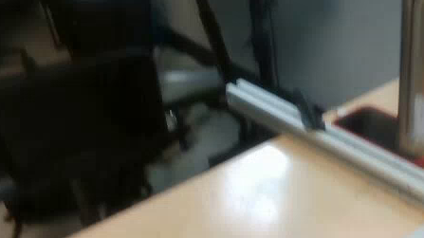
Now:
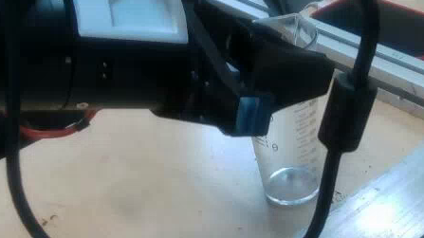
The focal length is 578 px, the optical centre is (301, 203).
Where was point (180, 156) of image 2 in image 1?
[237, 227]
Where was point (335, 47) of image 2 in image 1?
[351, 151]
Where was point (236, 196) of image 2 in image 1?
out of view
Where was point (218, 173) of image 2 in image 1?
out of view
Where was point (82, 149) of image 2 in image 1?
[162, 217]
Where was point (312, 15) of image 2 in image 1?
[333, 123]
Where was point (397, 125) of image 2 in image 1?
[396, 212]
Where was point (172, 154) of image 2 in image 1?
[230, 225]
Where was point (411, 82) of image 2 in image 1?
[407, 183]
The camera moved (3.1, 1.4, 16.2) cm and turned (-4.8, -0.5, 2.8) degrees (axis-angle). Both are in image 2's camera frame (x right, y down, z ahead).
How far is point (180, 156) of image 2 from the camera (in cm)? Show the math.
Match in image 1: (237, 227)
Lens distortion: small
Without the rotation = (237, 227) rotated by (4.8, 0.5, -2.8) degrees = (242, 182)
Shift in x = 242 - 180 = 62 px
Pixels from centre = 242 - 301 = -59 px
Depth = (focal length · move right - pixels from centre · move ahead) / shift = (578 · 3.1 - (-59) · 16.2) / 62 = (1791.8 - (-955.8)) / 62 = 2747.6 / 62 = 44.3 cm
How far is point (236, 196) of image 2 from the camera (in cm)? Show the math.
Match in image 1: out of view, so can't triangulate
Estimated depth ≈ 40.6 cm
